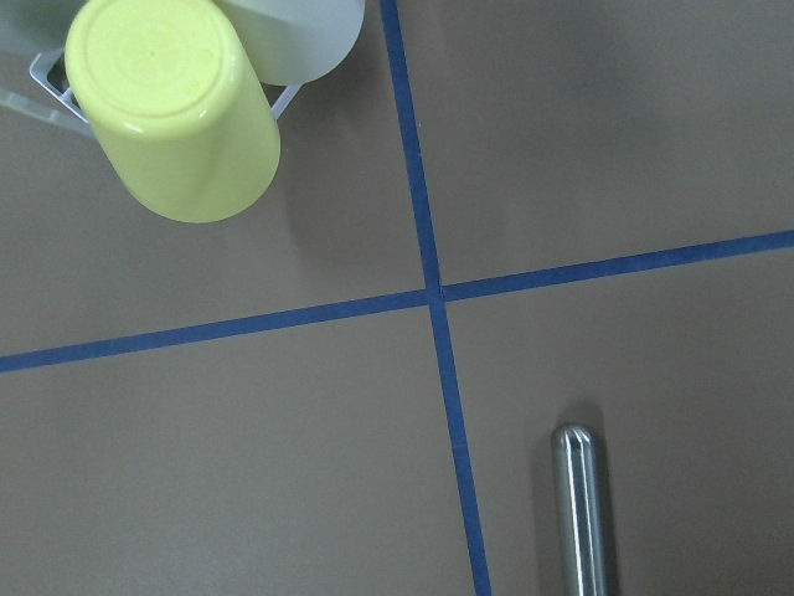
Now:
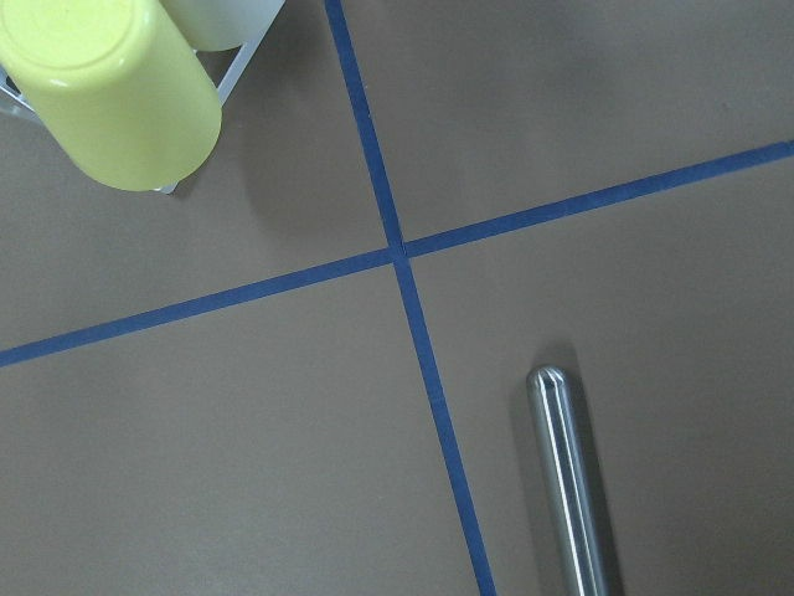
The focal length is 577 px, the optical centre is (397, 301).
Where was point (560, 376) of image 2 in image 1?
[586, 438]
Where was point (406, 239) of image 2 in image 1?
[444, 282]
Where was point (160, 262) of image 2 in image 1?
[192, 280]
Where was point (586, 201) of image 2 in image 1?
[628, 263]
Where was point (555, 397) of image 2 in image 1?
[579, 459]
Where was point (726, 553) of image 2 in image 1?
out of view
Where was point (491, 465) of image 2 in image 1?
[507, 514]
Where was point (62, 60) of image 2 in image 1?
[142, 106]
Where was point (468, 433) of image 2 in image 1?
[486, 482]
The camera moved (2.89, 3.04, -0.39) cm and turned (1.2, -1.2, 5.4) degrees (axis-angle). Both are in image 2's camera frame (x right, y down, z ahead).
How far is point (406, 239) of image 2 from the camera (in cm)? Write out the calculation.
In image 1: (444, 282)
Lens distortion: small
Without the rotation = (444, 282) rotated by (-1.2, 1.2, -5.4) degrees = (455, 289)
Disparity in y = 289 - 239 = 50 px
Pixels from centre = 289 - 301 = -12 px
Depth = (focal length * move down - pixels from centre * move ahead) / disparity = (577 * 3.04 - (-12) * (-0.39)) / 50 = (1754.08 - 4.68) / 50 = 1749.4 / 50 = 35.0 cm
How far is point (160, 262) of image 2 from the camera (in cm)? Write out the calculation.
In image 1: (192, 280)
Lens distortion: small
Without the rotation = (192, 280) rotated by (-1.2, 1.2, -5.4) degrees = (205, 311)
Disparity in y = 311 - 262 = 49 px
Pixels from centre = 311 - 301 = 10 px
Depth = (focal length * move down - pixels from centre * move ahead) / disparity = (577 * 3.04 - 10 * (-0.39)) / 49 = (1754.08 - (-3.9)) / 49 = 1757.98 / 49 = 35.9 cm
